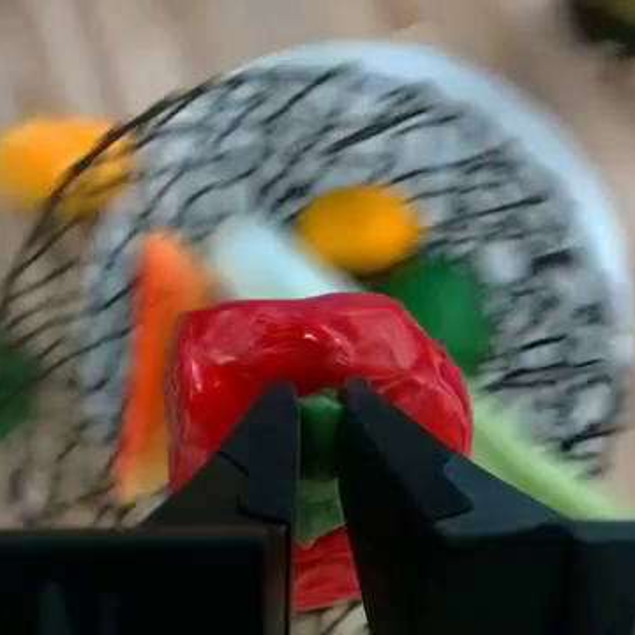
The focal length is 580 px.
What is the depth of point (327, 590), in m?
0.122
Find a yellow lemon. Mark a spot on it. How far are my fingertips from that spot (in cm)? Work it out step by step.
Where the fingertips would meet: pixel (330, 416), depth ≈ 10.9 cm
Yellow lemon: pixel (360, 228), depth ≈ 34.4 cm
Forward = object depth - fingertip depth = 34.4 - 10.9 = 23.5 cm
Right of the fingertips ≈ 4.1 cm
Down from the fingertips ≈ -7.2 cm
Straight-line distance = √(forward² + right² + down²) = √(23.5² + 4.1² + (-7.2)²) = 24.9 cm
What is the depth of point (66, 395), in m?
0.409
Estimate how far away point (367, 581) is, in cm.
8.3
